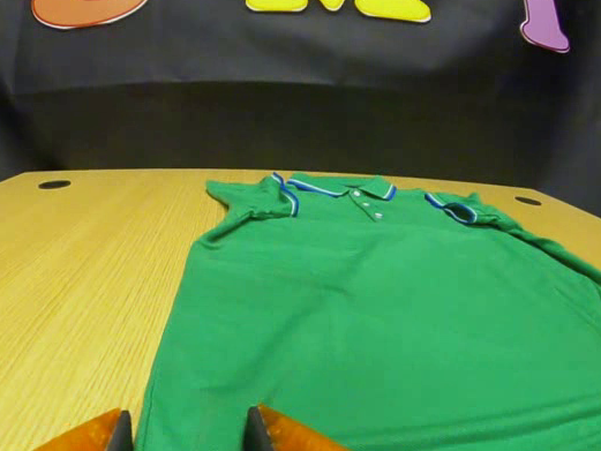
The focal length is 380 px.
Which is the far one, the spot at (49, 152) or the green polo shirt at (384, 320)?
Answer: the spot at (49, 152)
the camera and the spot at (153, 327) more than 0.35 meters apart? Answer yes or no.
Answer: no
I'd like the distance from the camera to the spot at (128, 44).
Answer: 54 centimeters
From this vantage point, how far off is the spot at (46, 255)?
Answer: 26 centimeters
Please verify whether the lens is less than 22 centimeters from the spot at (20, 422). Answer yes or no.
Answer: yes
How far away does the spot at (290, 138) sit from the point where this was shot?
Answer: 63 centimeters
